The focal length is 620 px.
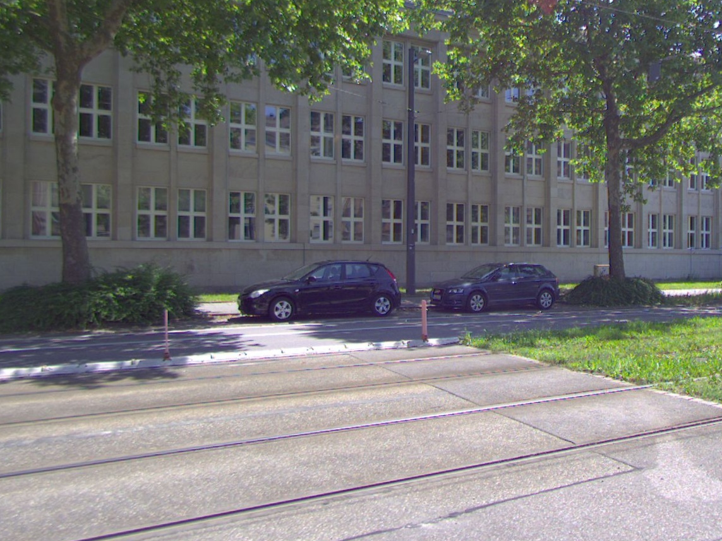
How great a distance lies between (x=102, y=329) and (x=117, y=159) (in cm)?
1160

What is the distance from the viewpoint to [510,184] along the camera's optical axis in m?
30.7

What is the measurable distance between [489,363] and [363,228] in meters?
19.8

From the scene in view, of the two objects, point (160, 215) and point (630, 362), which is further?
point (160, 215)

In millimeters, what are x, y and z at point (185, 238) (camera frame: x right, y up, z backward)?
(-6566, 1171, -24966)

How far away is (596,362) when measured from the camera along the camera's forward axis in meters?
7.81

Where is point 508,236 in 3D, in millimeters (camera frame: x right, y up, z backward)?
(7479, 1645, -30913)

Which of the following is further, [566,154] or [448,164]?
[566,154]

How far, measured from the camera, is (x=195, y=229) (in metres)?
29.3

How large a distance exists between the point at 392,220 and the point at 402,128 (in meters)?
6.26

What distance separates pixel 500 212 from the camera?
99.1ft

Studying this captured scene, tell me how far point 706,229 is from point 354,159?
23.6 metres

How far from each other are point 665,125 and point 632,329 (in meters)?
17.8

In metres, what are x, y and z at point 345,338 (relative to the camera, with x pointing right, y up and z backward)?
(-0.26, -1.19, -11.53)

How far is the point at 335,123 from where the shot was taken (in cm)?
2733

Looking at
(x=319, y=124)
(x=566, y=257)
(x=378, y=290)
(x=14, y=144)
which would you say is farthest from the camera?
(x=566, y=257)

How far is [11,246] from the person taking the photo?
2307 cm

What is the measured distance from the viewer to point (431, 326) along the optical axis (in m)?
13.5

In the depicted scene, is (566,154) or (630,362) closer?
(630,362)

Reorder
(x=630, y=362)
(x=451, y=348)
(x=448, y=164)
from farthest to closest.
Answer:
1. (x=448, y=164)
2. (x=451, y=348)
3. (x=630, y=362)

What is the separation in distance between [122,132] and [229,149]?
3802 millimetres

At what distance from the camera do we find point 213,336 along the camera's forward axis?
1227 centimetres

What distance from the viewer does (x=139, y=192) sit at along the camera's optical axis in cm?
2507
